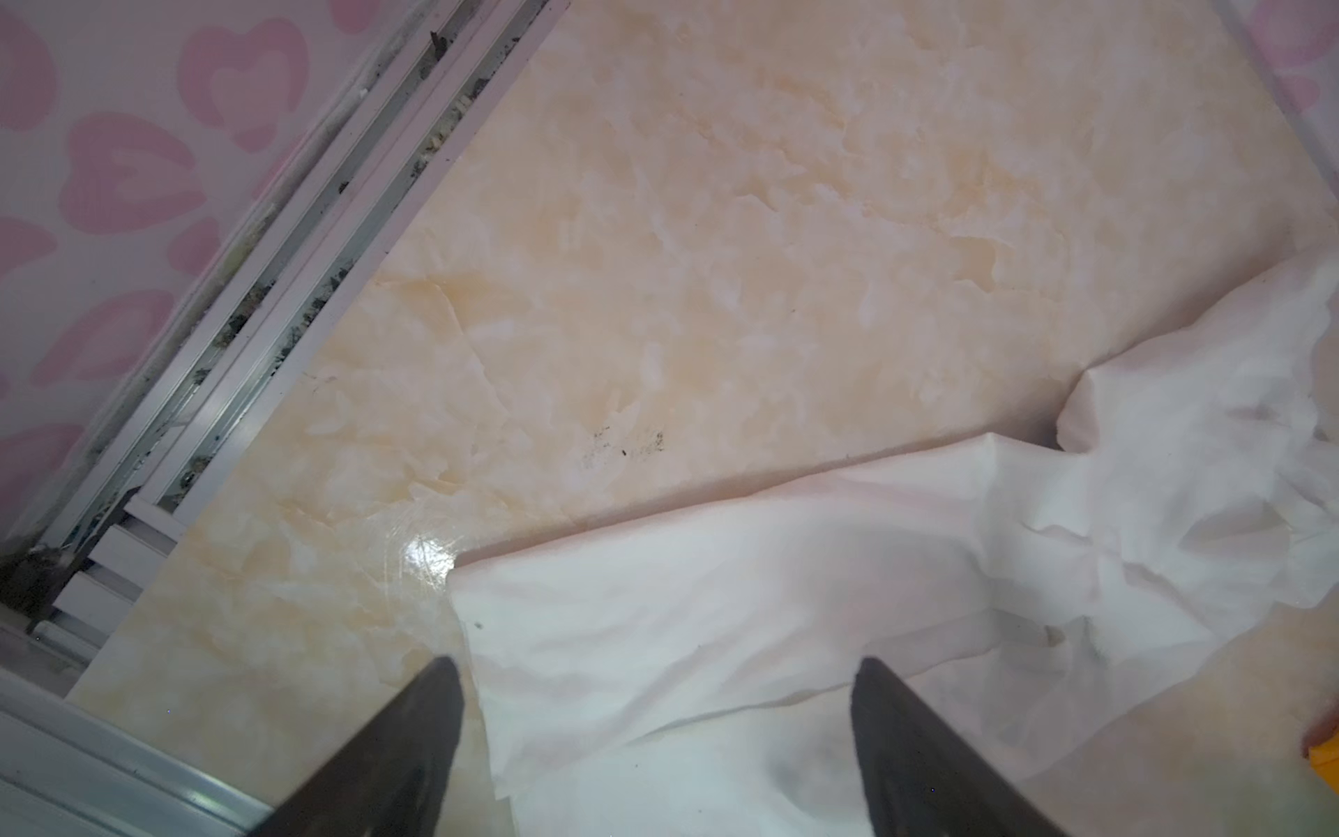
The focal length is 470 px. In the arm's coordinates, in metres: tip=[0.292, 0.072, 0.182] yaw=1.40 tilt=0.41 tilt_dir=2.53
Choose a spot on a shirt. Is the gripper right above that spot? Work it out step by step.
Shirt: pixel (724, 623)
Spot straight below the gripper: (593, 482)
Offset right in the image ≈ 0.078 m
Offset up in the image ≈ -0.087 m
Image right, in the arm's axes = (cos(yaw), sin(yaw)) = (cos(1.40), sin(1.40)) = (0.170, 0.985)
Image up, in the arm's axes = (-sin(yaw), cos(yaw)) = (-0.985, 0.170)
Move = offset right × image right + offset up × image up = 0.078 × (0.170, 0.985) + (-0.087) × (-0.985, 0.170) = (0.099, 0.062) m
New position = tip + move = (0.292, 0.072) + (0.099, 0.062) = (0.391, 0.134) m
Distance to move = √(0.099² + 0.062²) = 0.117 m
Lined up (within 0.02 m)? 0.117 ≥ 0.02, so no
